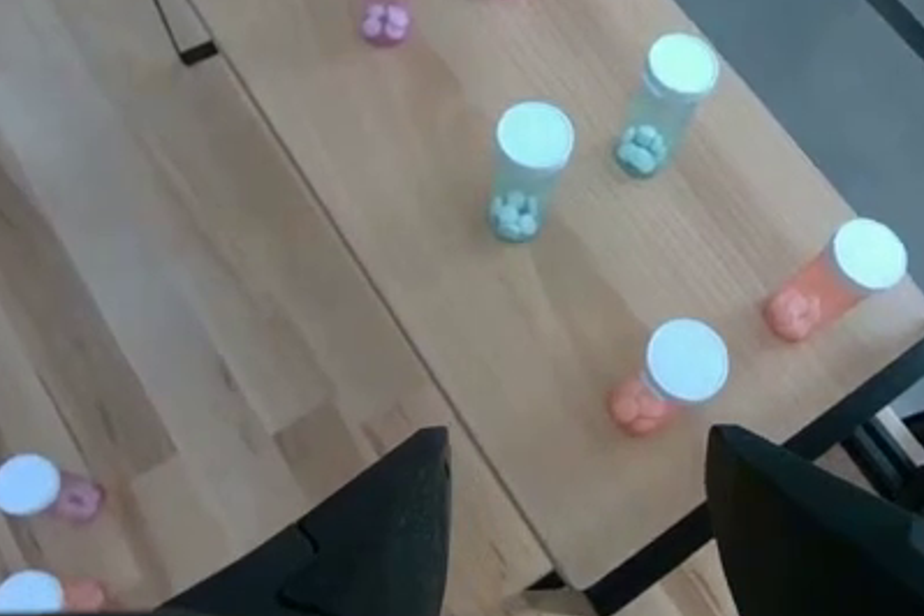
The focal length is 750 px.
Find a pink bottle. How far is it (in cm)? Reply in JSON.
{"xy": [858, 267], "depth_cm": 25.3}
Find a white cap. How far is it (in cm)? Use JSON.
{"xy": [686, 360], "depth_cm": 23.4}
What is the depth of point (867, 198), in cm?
154.7
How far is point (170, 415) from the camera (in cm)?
41.4
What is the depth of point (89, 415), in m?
0.408
